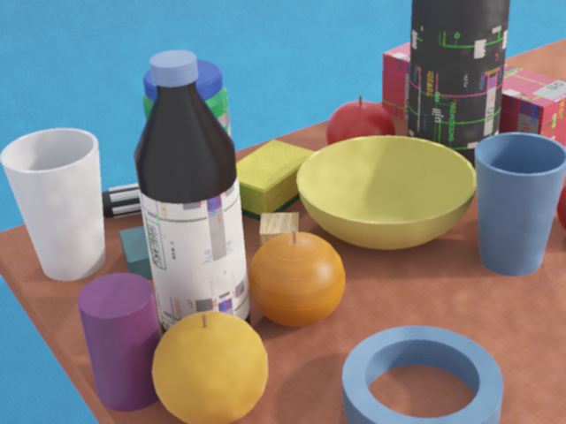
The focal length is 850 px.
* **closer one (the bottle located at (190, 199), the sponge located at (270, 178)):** the bottle
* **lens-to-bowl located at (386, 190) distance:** 80.6 cm
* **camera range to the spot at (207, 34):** 309.5 cm
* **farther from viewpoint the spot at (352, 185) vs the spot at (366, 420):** the spot at (352, 185)
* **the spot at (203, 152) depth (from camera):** 55.5 cm
